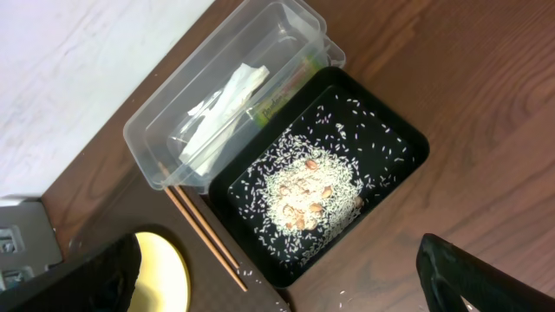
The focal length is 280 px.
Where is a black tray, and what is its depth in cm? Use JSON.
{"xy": [388, 139], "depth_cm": 38.5}
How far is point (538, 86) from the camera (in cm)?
33.6
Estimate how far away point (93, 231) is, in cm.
54.6
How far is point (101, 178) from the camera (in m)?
0.566
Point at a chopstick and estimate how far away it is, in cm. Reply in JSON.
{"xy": [178, 204], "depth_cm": 48.3}
